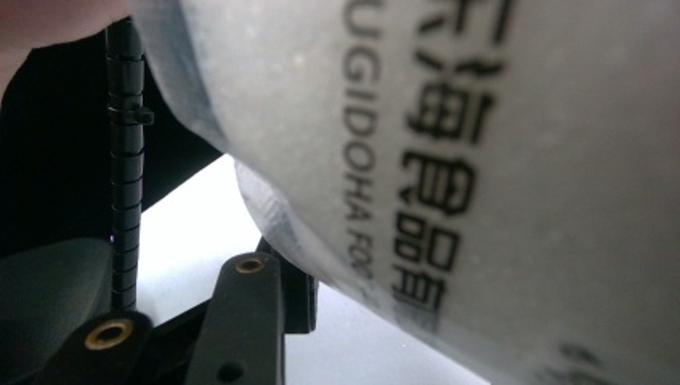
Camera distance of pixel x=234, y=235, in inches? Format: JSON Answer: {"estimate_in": 11}
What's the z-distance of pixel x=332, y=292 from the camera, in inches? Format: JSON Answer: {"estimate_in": 9}
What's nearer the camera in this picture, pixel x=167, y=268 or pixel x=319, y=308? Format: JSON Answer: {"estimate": "pixel x=319, y=308"}
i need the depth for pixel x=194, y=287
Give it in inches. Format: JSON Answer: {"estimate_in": 10}
